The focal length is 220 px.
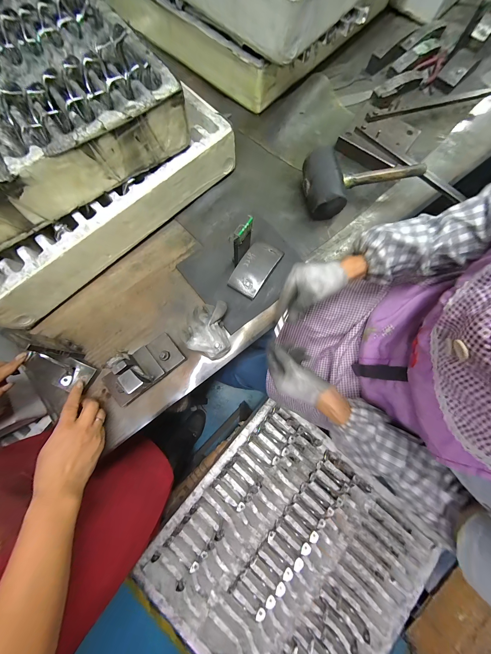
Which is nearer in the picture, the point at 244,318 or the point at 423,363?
the point at 423,363

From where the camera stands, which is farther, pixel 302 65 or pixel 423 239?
pixel 302 65

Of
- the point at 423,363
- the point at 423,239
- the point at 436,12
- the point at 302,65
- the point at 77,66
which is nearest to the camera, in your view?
the point at 423,363

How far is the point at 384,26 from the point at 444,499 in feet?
3.80

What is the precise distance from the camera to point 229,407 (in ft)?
3.75

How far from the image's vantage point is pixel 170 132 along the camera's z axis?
0.35m

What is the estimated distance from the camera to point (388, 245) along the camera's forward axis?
328mm

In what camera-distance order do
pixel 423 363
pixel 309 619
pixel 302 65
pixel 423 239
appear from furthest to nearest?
pixel 309 619 → pixel 302 65 → pixel 423 239 → pixel 423 363

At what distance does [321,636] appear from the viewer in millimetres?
513

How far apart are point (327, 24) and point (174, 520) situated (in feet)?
3.88

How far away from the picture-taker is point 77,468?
0.31 metres

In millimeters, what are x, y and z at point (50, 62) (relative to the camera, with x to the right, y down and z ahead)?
(-300, -407, 341)

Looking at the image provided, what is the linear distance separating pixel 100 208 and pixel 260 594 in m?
0.91

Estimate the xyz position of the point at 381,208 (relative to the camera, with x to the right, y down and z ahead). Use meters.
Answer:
(0.308, -0.268, 0.502)

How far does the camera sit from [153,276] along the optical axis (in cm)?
44.4

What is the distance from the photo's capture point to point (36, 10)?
38.6cm

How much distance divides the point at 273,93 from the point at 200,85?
197 mm

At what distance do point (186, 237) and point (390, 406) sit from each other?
507 mm

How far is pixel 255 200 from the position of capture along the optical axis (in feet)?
1.62

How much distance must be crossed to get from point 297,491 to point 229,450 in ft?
0.66

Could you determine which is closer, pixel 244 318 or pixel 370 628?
pixel 244 318

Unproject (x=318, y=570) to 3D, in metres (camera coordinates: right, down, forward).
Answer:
(0.173, 0.577, 0.525)

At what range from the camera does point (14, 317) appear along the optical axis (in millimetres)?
377
